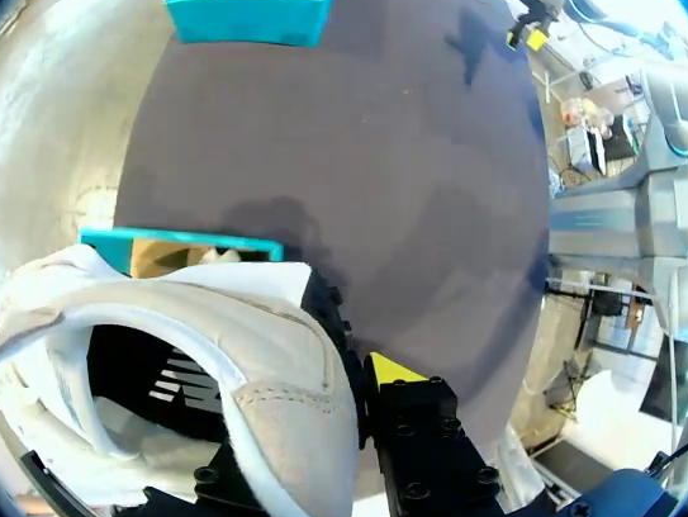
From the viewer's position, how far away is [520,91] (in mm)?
524

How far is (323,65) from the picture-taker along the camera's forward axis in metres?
0.419

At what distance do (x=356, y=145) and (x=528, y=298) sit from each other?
54.2cm

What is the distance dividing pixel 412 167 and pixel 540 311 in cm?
51.0

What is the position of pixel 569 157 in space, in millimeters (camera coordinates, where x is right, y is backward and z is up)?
(1936, -1567, 852)

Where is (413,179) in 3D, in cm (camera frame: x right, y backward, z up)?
(12.8, -46.5, 14.5)

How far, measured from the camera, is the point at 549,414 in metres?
1.747

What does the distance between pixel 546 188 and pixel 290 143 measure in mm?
645

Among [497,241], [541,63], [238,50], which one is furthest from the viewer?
[541,63]

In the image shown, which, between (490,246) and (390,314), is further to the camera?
(490,246)

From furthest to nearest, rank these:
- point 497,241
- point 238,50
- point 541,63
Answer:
point 541,63, point 497,241, point 238,50

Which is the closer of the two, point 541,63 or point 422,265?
point 422,265

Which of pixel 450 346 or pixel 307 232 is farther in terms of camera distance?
pixel 450 346

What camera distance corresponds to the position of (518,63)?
1.724 feet

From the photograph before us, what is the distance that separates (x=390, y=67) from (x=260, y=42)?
0.900 ft

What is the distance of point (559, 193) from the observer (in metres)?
0.824

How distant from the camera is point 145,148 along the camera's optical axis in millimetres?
361

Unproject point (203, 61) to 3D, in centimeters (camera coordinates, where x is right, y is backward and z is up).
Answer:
(-28.1, -36.9, 38.8)

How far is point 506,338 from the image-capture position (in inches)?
21.21

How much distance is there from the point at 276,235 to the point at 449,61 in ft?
1.836

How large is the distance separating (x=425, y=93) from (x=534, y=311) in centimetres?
58.6

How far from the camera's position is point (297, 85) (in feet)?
1.352

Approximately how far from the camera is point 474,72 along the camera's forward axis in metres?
0.488
